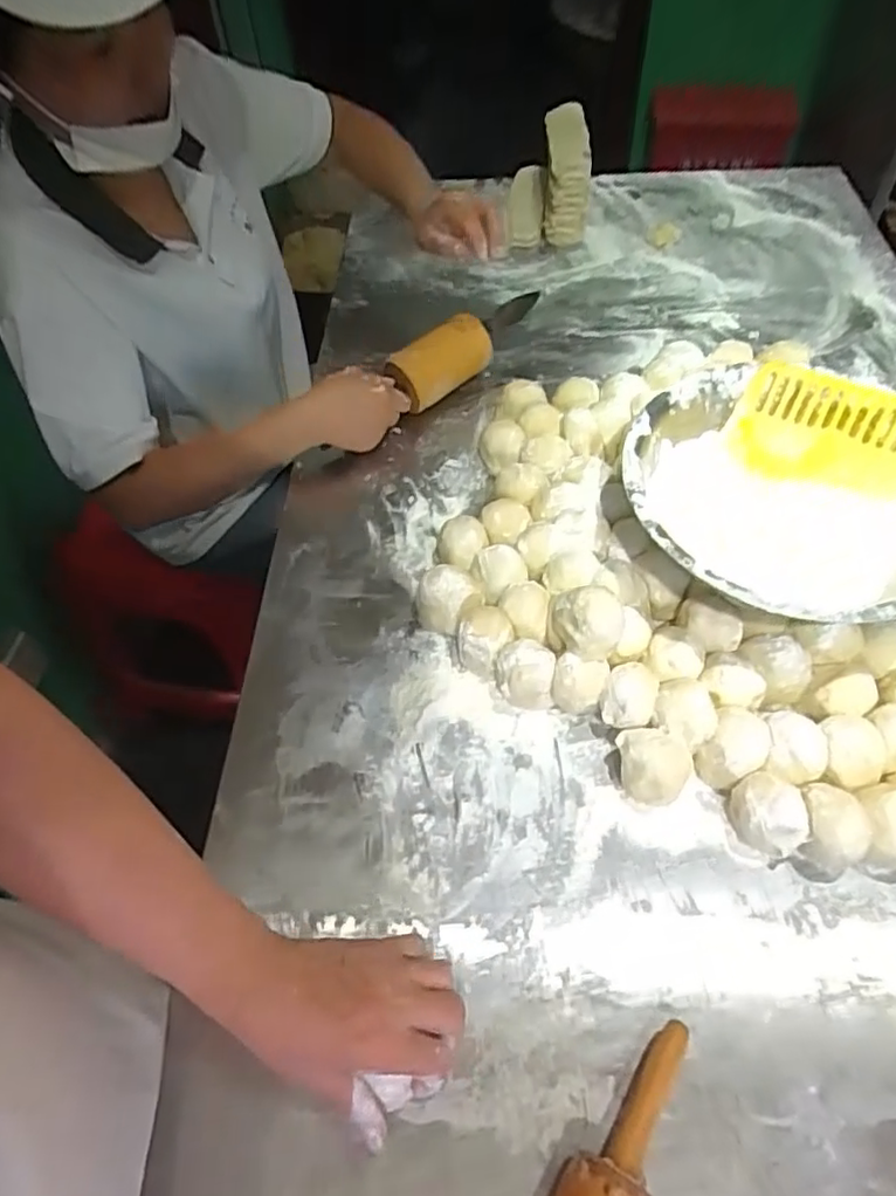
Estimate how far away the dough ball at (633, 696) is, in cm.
59.0
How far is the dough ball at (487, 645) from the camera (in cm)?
62.5
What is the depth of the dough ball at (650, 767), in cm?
55.5
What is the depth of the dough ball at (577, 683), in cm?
59.2
